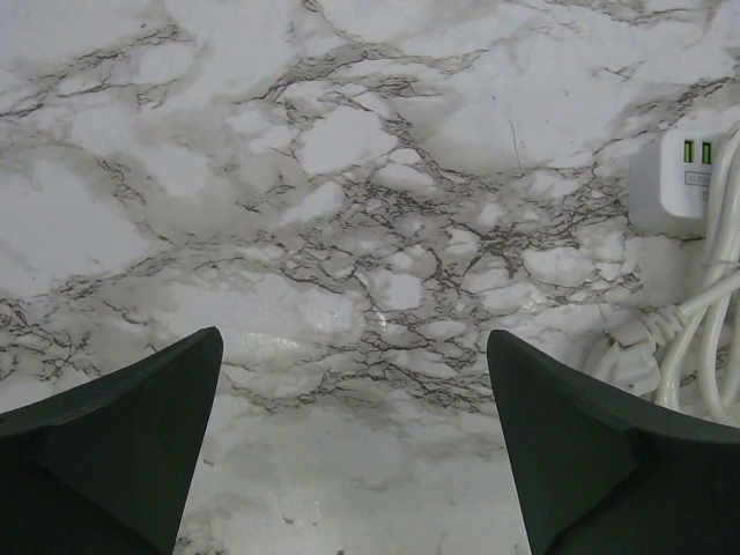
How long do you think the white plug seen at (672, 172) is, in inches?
2.2 inches end to end.
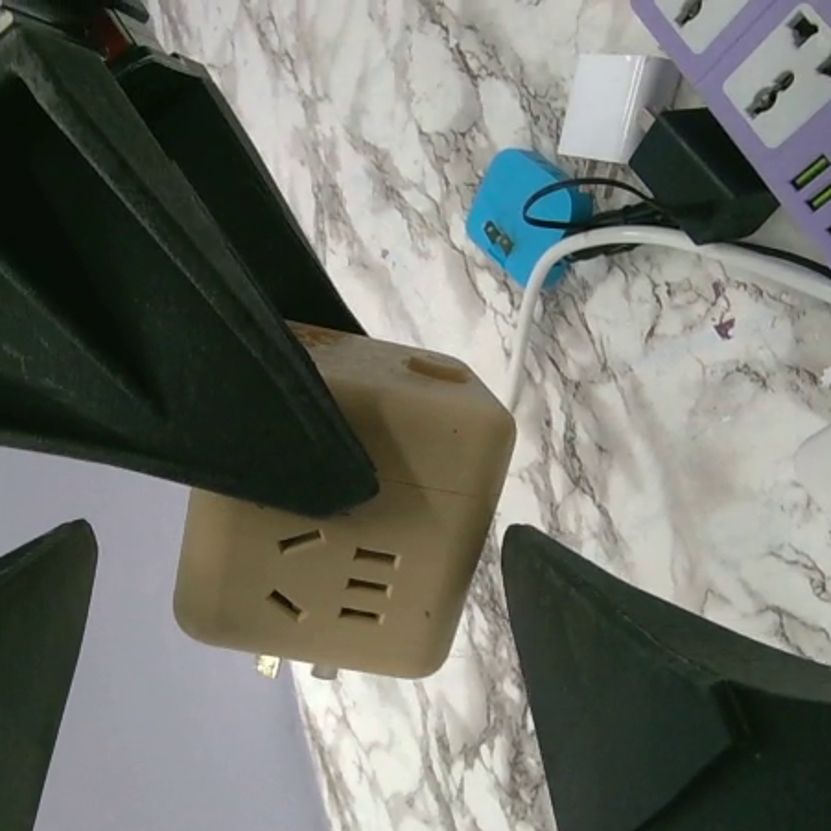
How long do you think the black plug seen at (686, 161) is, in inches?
2.3 inches end to end.
